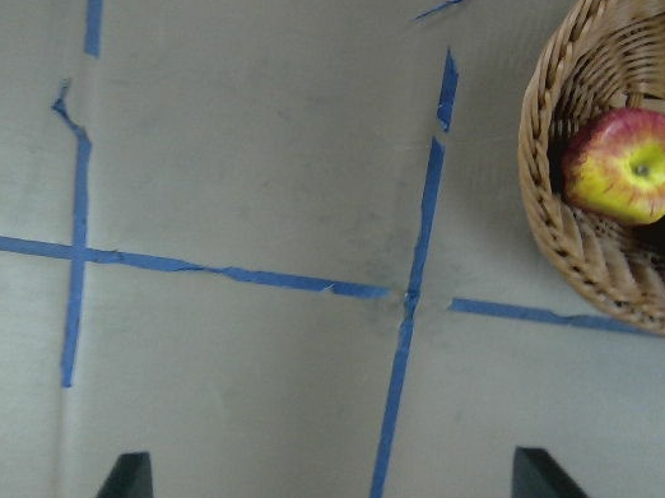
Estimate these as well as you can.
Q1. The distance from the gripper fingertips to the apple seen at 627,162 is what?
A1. I estimate 296 mm.

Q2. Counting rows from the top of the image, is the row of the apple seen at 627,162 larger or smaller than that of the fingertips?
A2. The row number is smaller for the apple seen at 627,162.

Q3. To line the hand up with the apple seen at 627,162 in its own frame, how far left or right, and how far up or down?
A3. Shift 194 mm to the right and 93 mm up.

